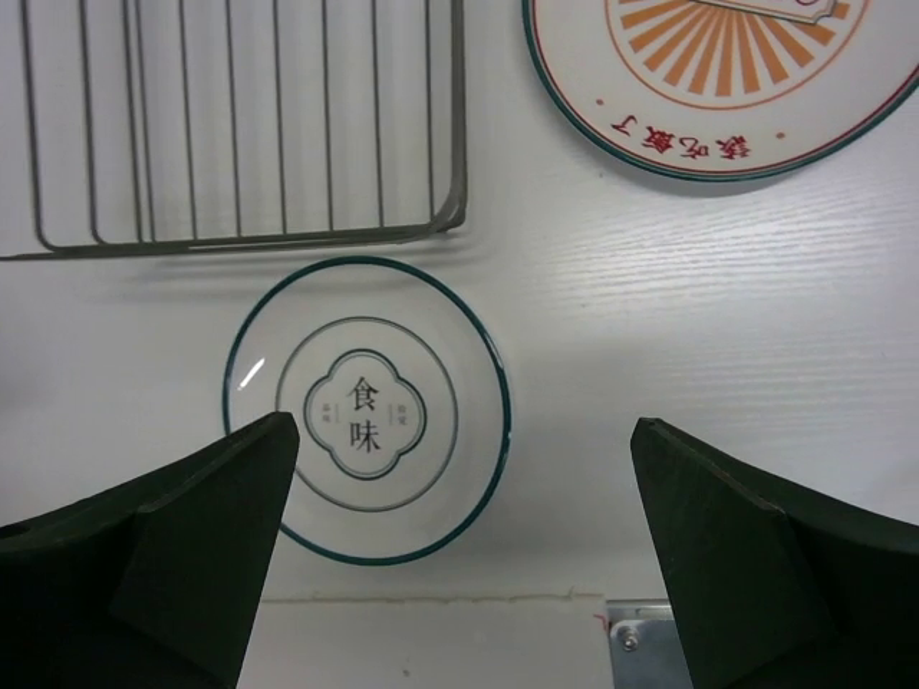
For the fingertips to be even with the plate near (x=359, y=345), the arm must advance 0.14 m.
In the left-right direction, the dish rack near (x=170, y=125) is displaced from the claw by 0.19 m to the left.
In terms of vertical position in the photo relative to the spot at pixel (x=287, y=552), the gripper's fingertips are further up.
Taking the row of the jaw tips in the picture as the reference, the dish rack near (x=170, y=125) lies above it.
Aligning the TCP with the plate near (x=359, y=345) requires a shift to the left.
